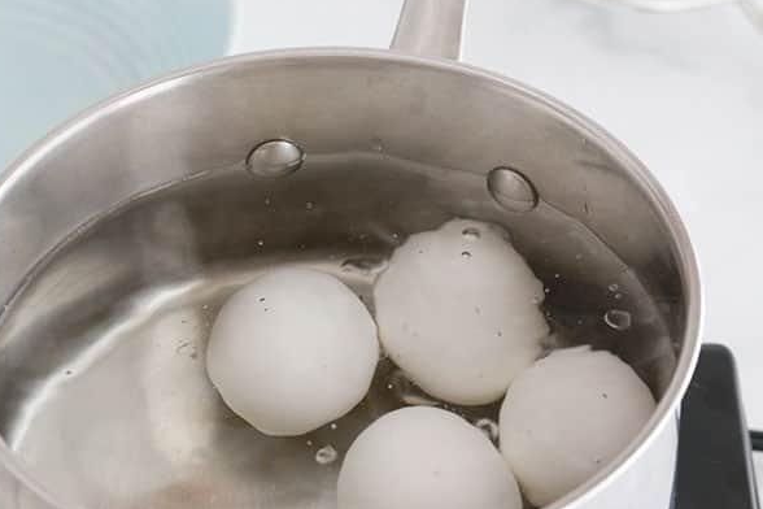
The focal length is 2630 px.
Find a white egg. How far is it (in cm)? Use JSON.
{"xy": [461, 312], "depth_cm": 71.6}
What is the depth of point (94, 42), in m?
0.910
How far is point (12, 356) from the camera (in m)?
0.707
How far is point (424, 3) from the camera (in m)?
0.722
